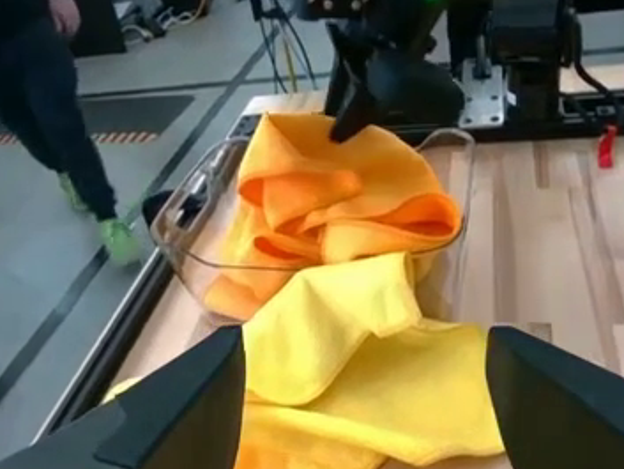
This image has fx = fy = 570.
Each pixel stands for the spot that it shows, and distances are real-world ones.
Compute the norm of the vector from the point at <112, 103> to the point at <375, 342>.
323.5 centimeters
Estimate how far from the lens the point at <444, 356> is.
43.3 centimeters
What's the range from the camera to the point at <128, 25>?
414.1 centimeters
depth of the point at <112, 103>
333.6 centimeters
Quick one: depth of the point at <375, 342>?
45.6 centimeters
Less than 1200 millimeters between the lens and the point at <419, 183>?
Yes
